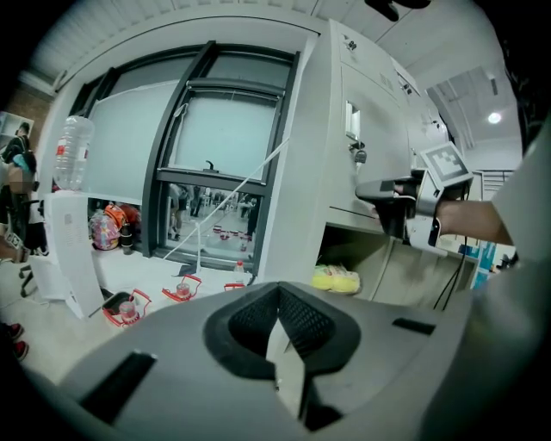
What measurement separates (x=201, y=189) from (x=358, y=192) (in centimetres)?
104.2

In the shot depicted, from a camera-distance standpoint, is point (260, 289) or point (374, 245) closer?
point (260, 289)

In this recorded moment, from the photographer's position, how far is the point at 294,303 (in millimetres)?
83

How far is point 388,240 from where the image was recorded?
31.8cm

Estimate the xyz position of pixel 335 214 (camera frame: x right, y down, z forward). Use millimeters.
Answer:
(121, -9, 254)

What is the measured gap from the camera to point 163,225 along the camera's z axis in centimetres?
92.7

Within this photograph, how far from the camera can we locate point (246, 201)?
3.322 ft

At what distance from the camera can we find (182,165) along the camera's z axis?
840 millimetres

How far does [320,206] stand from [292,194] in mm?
181

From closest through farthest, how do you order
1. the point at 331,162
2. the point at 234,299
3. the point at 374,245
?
the point at 234,299, the point at 331,162, the point at 374,245

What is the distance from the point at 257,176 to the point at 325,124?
746mm

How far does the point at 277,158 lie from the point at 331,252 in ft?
2.324

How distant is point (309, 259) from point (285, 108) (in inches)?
43.44

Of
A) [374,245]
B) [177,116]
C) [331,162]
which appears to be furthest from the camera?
[177,116]

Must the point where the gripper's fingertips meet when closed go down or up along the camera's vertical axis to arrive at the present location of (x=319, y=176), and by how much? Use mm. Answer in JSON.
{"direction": "up", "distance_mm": 137}

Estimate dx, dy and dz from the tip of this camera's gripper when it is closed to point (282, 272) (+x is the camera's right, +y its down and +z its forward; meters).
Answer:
(0.011, 0.109, 0.260)

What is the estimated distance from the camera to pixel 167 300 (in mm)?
388

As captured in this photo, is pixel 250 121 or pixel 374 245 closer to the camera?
pixel 374 245

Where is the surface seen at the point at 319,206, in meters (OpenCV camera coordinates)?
(0.085, -0.023, 0.245)

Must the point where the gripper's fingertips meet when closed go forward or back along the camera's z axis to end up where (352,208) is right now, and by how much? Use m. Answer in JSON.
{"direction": "forward", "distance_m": 0.150}

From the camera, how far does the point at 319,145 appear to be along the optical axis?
0.259m

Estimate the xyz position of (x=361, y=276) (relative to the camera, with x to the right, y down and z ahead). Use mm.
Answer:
(305, 208, 396)

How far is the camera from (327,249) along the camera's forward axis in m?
0.626

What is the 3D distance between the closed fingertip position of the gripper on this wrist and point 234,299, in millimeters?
50

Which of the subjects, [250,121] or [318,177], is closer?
[318,177]

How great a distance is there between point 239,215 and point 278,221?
560mm

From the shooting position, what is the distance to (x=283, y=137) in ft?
2.751
